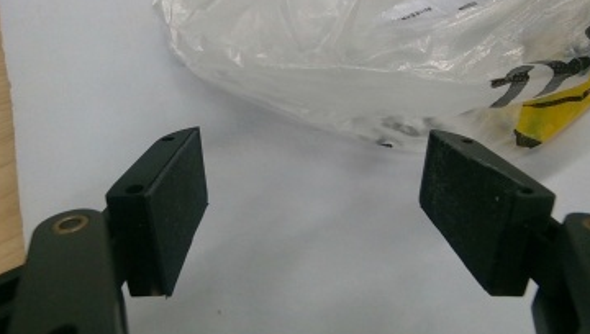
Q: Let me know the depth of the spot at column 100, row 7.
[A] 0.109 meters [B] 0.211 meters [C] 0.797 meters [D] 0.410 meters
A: [B]
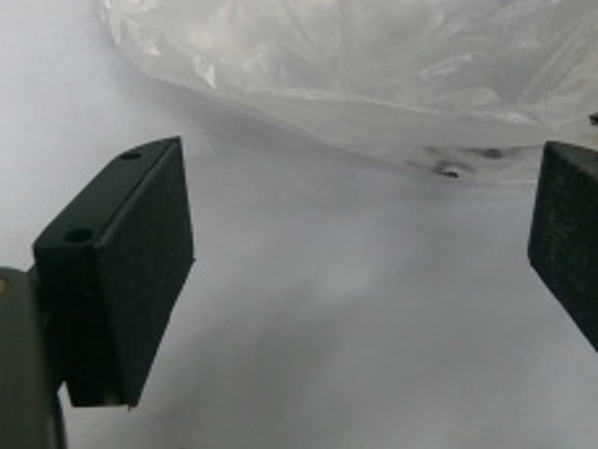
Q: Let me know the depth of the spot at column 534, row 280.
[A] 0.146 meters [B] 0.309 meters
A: [A]
